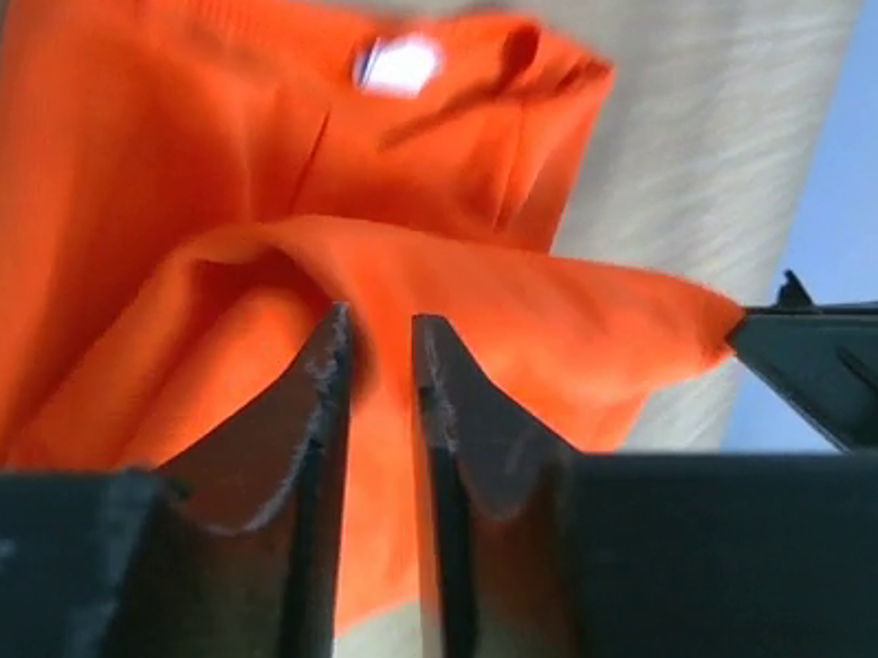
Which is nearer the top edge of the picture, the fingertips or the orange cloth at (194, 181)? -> the orange cloth at (194, 181)
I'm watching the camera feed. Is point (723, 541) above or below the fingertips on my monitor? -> below
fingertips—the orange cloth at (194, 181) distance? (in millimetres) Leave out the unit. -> 86
